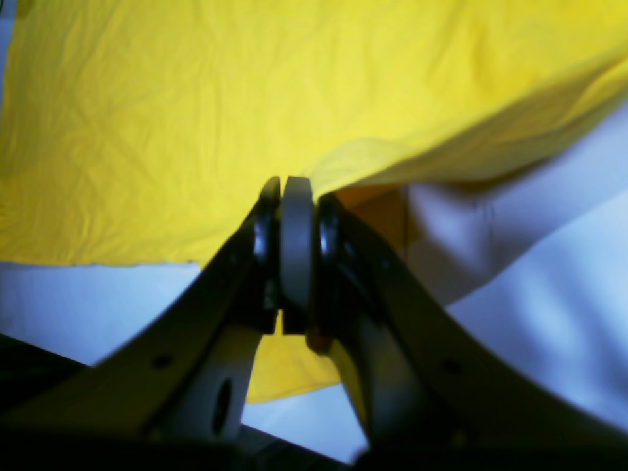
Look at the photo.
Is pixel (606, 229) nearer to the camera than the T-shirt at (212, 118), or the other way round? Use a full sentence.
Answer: In the depth comparison of the T-shirt at (212, 118) and pixel (606, 229), the closer one is pixel (606, 229).
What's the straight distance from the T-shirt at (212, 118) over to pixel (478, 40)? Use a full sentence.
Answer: Measured in 3D, the distance from the T-shirt at (212, 118) to pixel (478, 40) is 19.1 centimetres.
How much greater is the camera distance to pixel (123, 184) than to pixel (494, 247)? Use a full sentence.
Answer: The range offset of pixel (123, 184) beyond pixel (494, 247) is 16.0 centimetres.
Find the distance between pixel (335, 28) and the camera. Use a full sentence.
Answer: The distance from the camera to pixel (335, 28) is 22.9 centimetres.
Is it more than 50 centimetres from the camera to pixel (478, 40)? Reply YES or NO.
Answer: NO.
